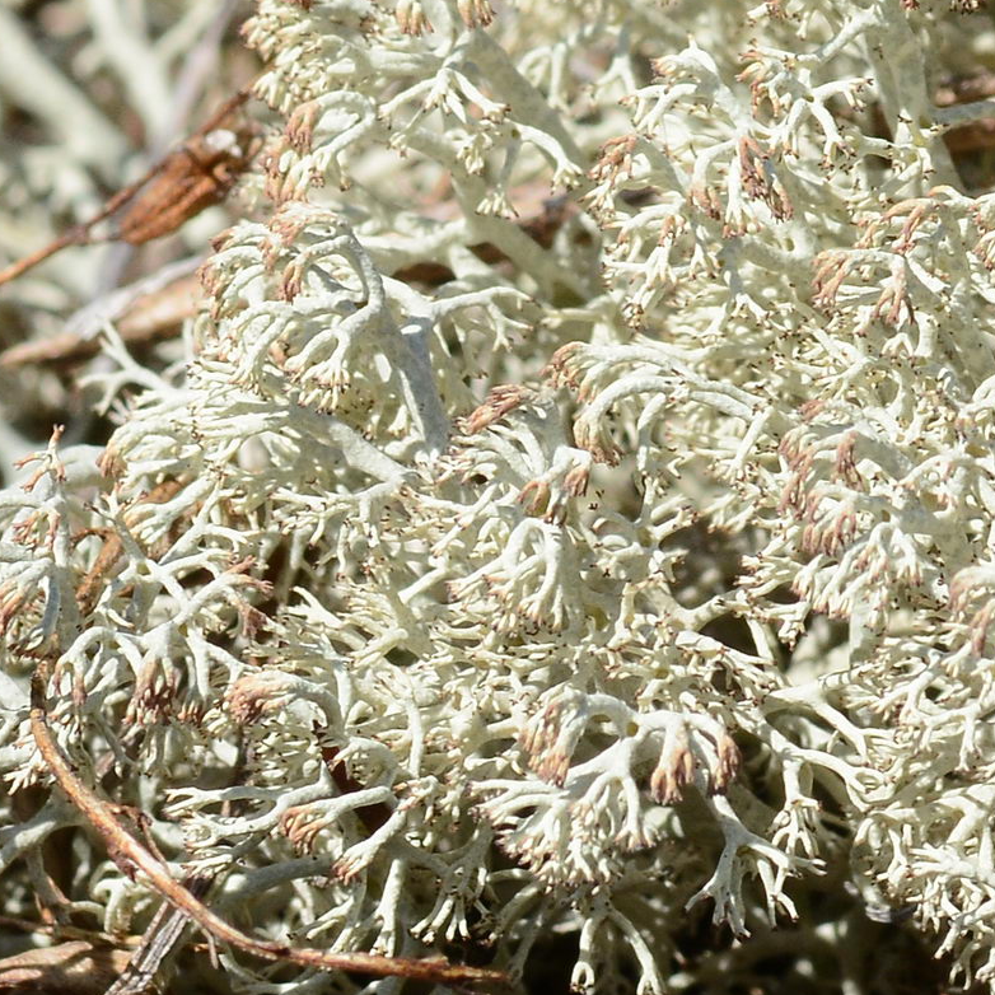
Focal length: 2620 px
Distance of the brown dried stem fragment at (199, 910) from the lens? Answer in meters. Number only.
0.122
